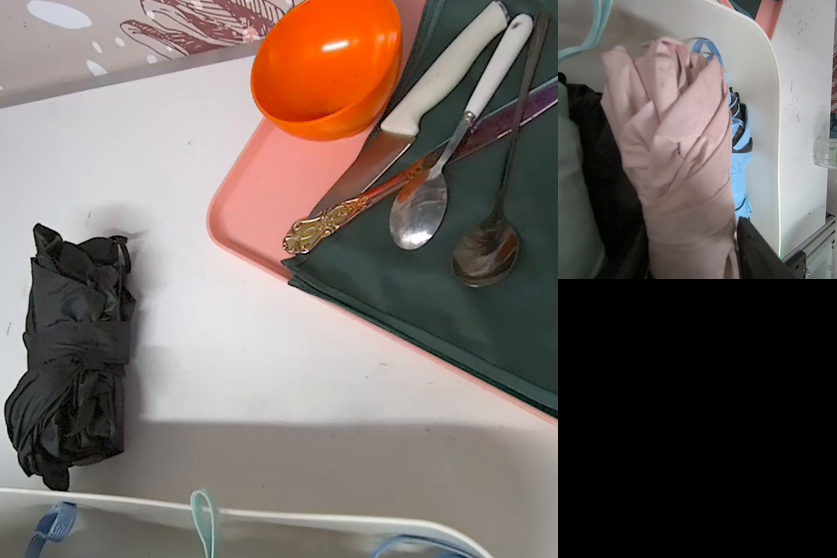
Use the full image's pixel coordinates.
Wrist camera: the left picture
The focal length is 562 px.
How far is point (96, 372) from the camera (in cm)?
39.8
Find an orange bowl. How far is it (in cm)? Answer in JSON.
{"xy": [330, 64], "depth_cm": 42.0}
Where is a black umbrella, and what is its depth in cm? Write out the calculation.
Location: (67, 352)
Edge pixels: (26, 355), (127, 364)
Size in pixels = sqrt((127 - 26)^2 + (364 - 355)^2) = 101 px
Actual size: about 7.1 cm
Distance from the camera = focal length * actual size / size in pixels = 562 * 7.1 / 101 = 39.5 cm
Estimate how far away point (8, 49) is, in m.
0.626
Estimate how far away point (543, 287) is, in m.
0.329
